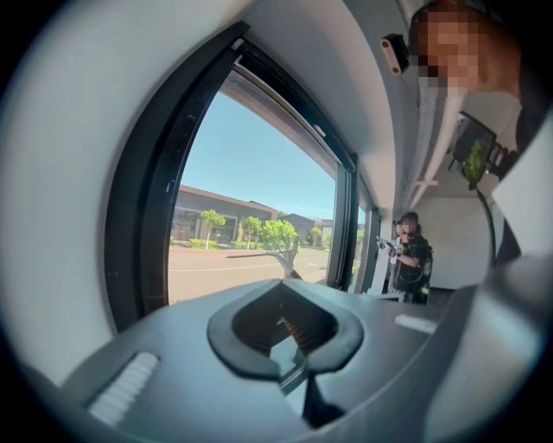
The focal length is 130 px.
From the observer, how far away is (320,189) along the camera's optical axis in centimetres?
64.5

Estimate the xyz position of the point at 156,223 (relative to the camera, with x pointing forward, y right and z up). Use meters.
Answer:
(0.143, -0.168, -0.007)

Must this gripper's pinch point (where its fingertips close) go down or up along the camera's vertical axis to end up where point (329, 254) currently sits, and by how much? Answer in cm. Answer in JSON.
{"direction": "down", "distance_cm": 15.7}

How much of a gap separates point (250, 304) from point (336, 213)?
0.746 meters

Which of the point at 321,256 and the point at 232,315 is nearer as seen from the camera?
the point at 232,315

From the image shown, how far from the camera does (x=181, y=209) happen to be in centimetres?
25.8

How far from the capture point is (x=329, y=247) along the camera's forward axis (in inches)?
28.60

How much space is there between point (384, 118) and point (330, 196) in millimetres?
489

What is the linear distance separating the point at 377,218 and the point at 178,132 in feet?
8.714

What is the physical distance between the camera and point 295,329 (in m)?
0.083

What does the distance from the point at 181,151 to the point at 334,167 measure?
31.24 inches

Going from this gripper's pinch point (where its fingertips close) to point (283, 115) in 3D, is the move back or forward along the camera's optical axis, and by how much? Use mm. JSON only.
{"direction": "forward", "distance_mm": 323}

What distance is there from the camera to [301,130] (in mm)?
508

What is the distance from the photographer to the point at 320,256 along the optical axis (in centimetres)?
66.7

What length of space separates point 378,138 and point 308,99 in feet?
1.562

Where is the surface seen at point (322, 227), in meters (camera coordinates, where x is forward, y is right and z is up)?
(0.673, 0.235, -0.044)

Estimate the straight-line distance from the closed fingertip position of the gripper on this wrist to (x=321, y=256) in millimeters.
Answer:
631

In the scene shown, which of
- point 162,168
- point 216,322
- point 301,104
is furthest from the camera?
point 301,104

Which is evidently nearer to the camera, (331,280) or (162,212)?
(162,212)

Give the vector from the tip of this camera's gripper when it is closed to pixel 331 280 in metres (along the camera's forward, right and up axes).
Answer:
(0.562, 0.292, -0.299)

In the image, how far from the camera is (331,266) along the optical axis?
68.8 cm

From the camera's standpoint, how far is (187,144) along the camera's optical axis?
160 mm

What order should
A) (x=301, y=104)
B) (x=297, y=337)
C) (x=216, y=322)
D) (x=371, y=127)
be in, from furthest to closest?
1. (x=371, y=127)
2. (x=301, y=104)
3. (x=297, y=337)
4. (x=216, y=322)

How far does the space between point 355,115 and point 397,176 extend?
2.443ft

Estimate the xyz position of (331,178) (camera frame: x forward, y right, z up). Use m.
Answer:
(0.719, 0.310, 0.236)

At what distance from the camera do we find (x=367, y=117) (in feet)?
1.445
